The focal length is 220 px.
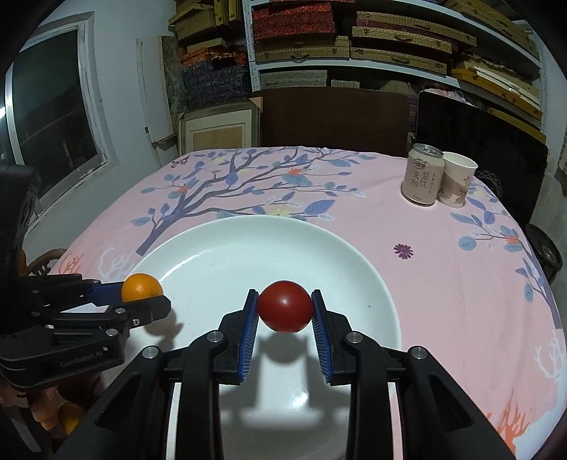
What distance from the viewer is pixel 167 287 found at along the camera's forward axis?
208 mm

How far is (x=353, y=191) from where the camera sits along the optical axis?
13.38 inches

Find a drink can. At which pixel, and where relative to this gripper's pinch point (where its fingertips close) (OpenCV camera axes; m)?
(424, 175), offset (0.212, -0.137, 0.146)

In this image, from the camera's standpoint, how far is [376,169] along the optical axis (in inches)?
15.74

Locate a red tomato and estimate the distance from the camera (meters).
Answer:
[285,306], 0.105 meters

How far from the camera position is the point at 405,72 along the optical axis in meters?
0.738

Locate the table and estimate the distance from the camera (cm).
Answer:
[443,283], 19.2 cm

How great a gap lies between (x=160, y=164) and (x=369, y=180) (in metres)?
1.465

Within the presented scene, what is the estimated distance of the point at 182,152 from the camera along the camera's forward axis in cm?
133.9

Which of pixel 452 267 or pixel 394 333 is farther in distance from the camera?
pixel 452 267

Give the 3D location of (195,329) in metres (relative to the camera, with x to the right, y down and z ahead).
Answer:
(-0.081, 0.081, 0.175)

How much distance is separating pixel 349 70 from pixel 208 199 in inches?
44.44

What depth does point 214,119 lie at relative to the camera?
1.180 metres

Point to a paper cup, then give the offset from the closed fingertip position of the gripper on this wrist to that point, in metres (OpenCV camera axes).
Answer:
(457, 179), offset (0.278, -0.137, 0.132)

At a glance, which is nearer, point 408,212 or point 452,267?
point 452,267

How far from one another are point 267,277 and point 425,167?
0.276 meters

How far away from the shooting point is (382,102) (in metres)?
0.884

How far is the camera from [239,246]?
241mm

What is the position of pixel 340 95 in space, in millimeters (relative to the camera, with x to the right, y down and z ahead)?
(289, -774, 940)

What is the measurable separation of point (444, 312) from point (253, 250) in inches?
8.51

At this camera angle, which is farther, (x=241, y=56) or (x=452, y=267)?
(x=241, y=56)

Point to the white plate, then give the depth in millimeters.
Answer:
(220, 255), 237 millimeters
